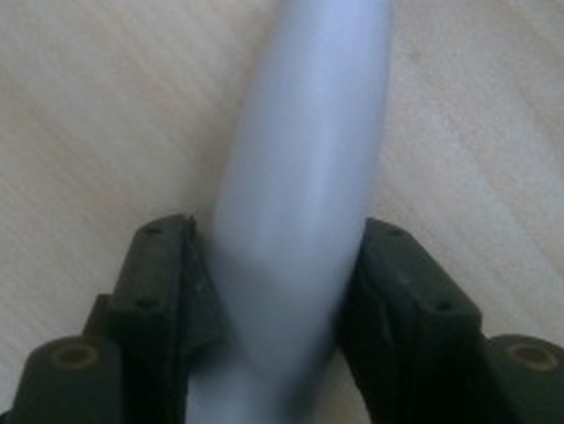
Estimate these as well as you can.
Give me the depth of point (446, 239). Tell me briefly. That's 11.5 cm.
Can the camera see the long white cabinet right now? no
Which of point (252, 43) and the handle near (316, 104) is at the greater distance from the camera? Tell me briefly. It may not be in the frame, in which case answer "none". Point (252, 43) is the farther one.
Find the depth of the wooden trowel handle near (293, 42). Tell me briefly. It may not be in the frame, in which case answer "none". none
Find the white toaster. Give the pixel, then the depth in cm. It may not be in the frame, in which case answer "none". none
